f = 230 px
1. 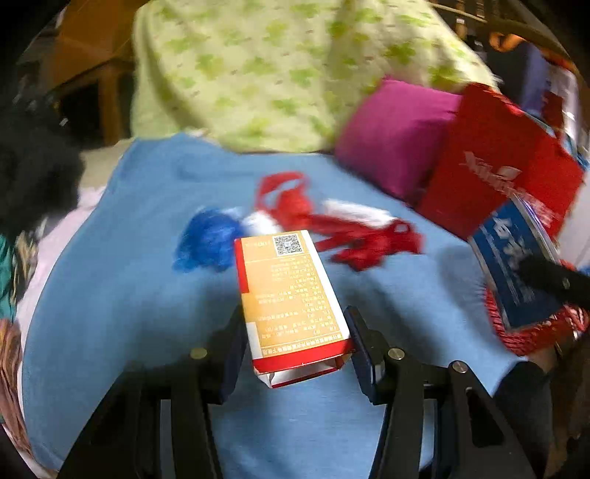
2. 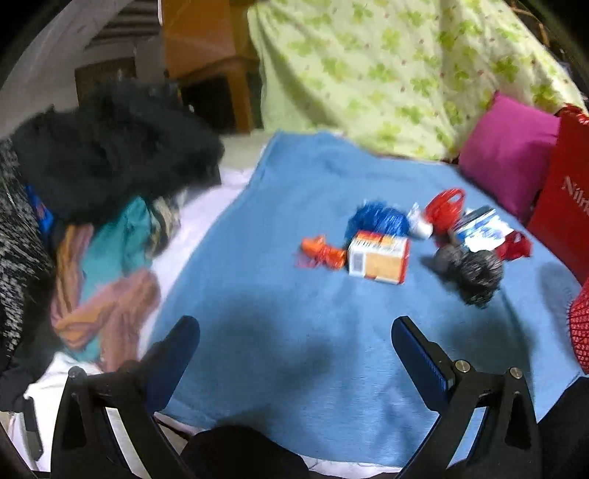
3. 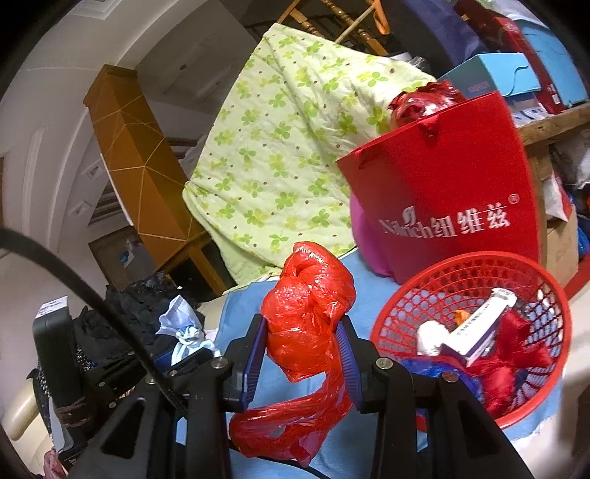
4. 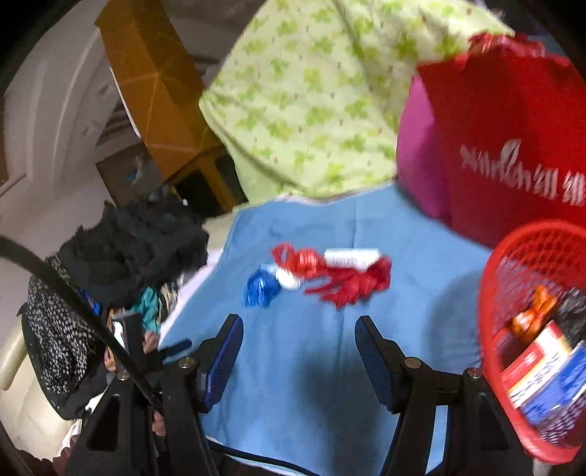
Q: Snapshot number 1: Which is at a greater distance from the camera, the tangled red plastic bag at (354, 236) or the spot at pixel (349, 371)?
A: tangled red plastic bag at (354, 236)
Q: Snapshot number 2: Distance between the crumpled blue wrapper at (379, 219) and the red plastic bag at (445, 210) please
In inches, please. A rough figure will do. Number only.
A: 5
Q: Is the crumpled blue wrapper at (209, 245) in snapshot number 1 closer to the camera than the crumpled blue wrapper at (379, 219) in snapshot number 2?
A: Yes.
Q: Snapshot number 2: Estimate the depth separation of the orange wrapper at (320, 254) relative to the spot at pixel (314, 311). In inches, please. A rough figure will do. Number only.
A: 2
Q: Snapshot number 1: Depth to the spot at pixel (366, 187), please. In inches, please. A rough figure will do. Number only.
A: 21
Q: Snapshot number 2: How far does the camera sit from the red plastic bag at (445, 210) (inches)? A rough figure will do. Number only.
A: 12
